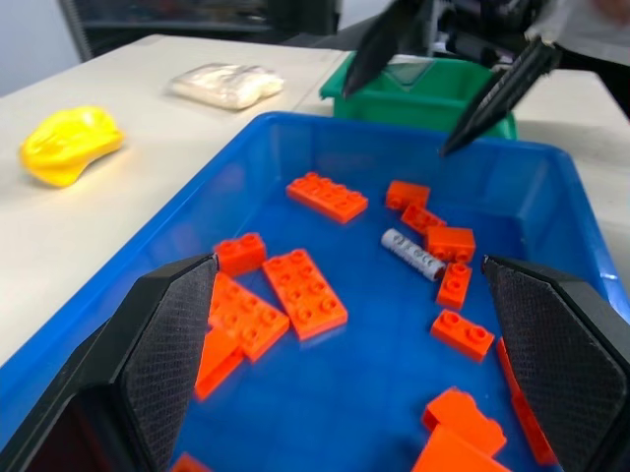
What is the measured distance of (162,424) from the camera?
6.6 cm

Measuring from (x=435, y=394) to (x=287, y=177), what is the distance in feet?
0.717

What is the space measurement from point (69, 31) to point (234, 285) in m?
0.888

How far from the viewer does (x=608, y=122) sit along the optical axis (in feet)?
1.492

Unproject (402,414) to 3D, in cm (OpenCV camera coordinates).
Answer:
(4.3, 8.6, 18.8)

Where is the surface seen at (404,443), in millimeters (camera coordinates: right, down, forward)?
(41, 95, 177)

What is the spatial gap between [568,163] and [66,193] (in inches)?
16.31

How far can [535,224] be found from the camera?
277 millimetres

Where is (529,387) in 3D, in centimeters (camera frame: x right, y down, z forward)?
(4.5, 3.1, 7.9)

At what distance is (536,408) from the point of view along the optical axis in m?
0.077

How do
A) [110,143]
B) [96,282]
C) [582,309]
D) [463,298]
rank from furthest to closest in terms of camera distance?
[110,143] → [463,298] → [96,282] → [582,309]

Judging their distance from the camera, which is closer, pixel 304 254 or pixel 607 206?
pixel 304 254

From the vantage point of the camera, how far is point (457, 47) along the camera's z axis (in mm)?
251

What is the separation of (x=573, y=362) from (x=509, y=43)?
21.4 centimetres

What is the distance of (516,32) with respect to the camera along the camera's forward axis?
21.7 cm

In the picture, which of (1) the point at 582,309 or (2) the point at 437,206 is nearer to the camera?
(1) the point at 582,309

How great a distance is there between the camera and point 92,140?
0.364 m

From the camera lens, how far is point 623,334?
6.2 cm

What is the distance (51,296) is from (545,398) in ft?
0.939

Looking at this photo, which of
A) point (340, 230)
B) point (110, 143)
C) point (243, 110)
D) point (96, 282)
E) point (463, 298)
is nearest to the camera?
point (96, 282)

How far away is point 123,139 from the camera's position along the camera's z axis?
0.434m

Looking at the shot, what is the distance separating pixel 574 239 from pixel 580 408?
181 millimetres

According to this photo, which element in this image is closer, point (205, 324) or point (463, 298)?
point (205, 324)
